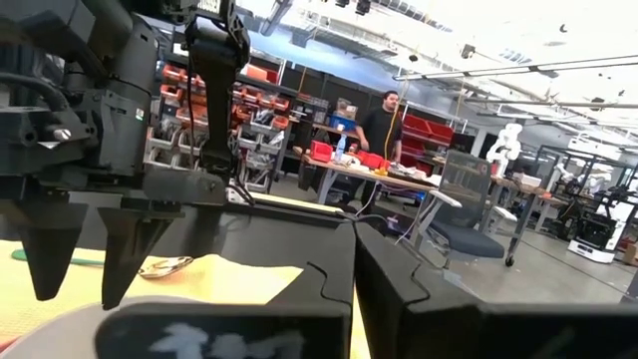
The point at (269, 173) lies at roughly 2.42 metres from the camera.
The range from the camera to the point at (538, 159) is 5.02 metres.
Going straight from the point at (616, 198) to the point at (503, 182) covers 2.66 metres.
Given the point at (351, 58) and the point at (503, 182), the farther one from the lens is the point at (351, 58).
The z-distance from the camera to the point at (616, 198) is 4.51 metres.
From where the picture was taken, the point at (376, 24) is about 4.75 metres away.
